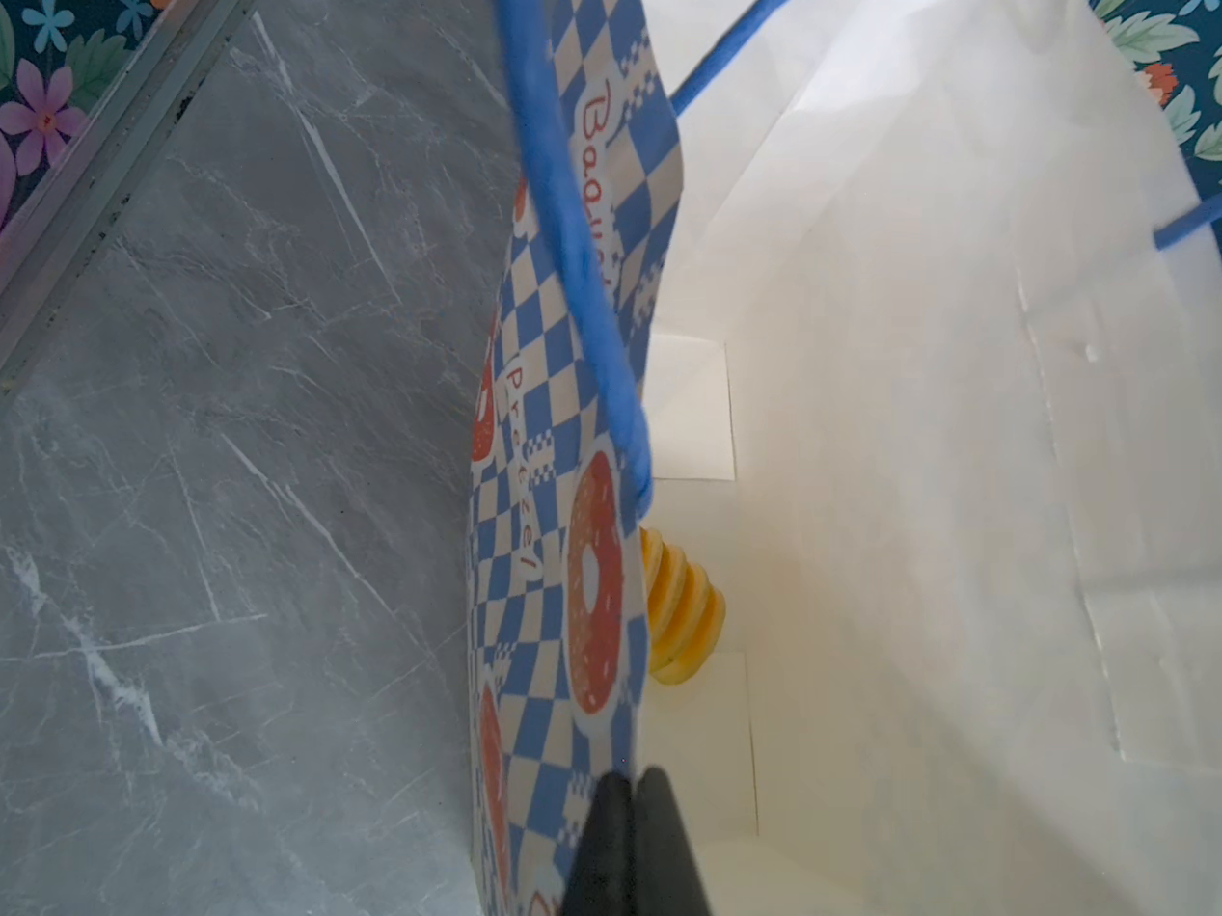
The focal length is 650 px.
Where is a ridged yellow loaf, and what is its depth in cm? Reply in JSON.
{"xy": [688, 604], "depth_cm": 32.0}
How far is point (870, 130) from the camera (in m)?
0.258
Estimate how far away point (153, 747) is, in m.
0.288
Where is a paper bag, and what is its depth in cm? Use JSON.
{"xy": [952, 353], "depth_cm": 22.8}
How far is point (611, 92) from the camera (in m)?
0.126
